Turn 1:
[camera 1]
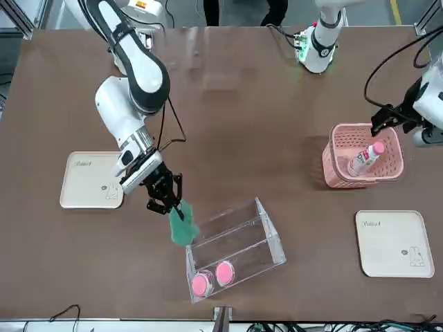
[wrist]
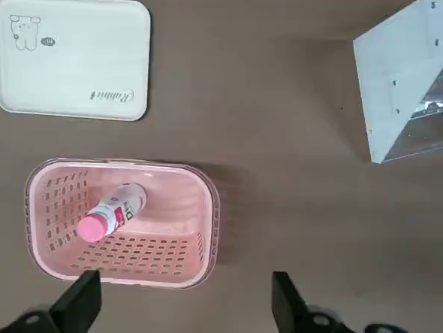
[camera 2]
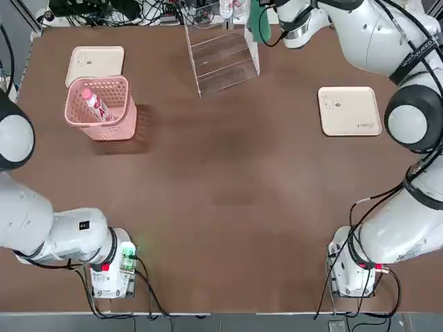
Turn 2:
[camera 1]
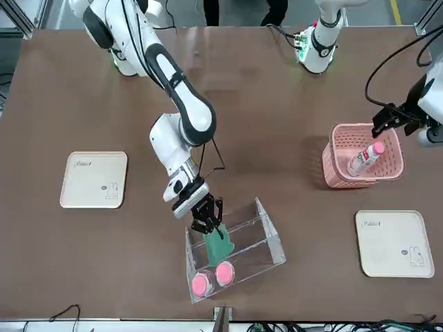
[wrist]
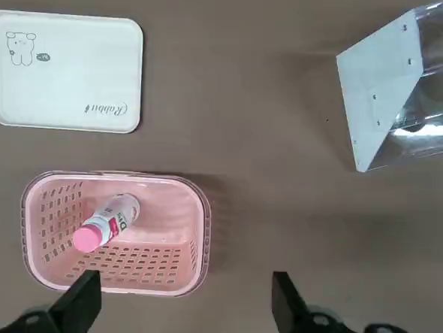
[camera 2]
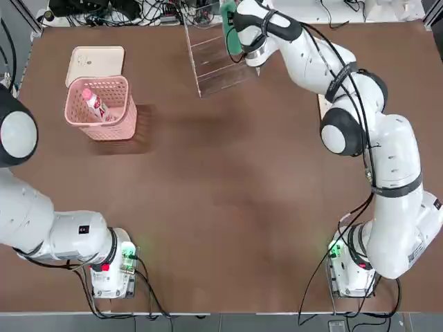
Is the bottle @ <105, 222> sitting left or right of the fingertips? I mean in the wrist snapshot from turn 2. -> Left
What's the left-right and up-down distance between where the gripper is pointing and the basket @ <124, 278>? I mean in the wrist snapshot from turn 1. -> Left 12.6cm, down 14.7cm
